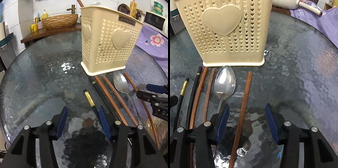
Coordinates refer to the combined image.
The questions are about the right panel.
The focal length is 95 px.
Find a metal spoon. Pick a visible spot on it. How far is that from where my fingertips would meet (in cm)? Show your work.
Where the fingertips would meet: at (247, 106), depth ≈ 12.9 cm
Metal spoon: at (225, 83), depth ≈ 14.6 cm
Ahead = object depth - fingertip depth = 14.6 - 12.9 = 1.7 cm
Right of the fingertips ≈ -3.5 cm
Down from the fingertips ≈ -3.3 cm
Total distance = sqrt(ahead^2 + right^2 + down^2) = sqrt(1.7^2 + (-3.5)^2 + (-3.3)^2) = 5.1 cm
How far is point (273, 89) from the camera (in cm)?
15.9
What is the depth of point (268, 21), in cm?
11.6
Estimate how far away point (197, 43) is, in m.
0.144
